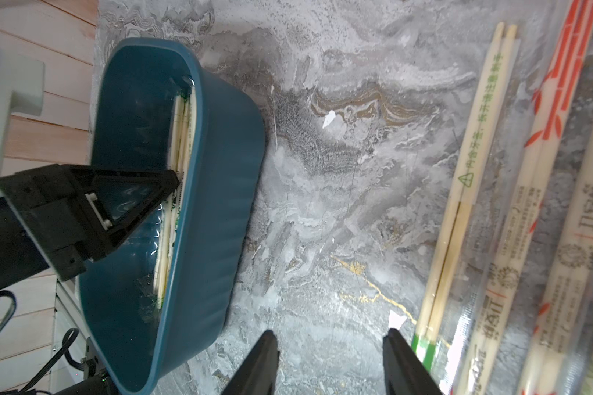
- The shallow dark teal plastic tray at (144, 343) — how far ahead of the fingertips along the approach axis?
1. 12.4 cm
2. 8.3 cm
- 2. 8.3 cm
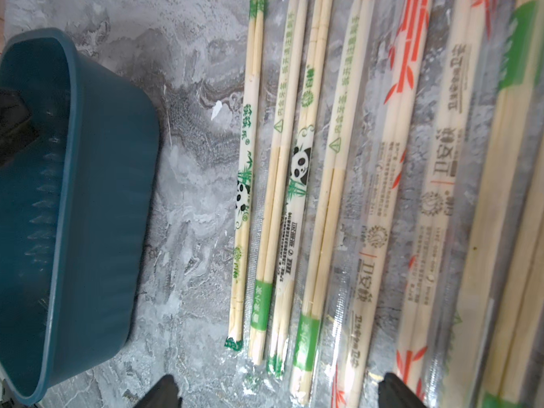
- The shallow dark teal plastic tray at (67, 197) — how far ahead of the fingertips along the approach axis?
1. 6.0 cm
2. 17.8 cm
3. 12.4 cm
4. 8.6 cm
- 4. 8.6 cm
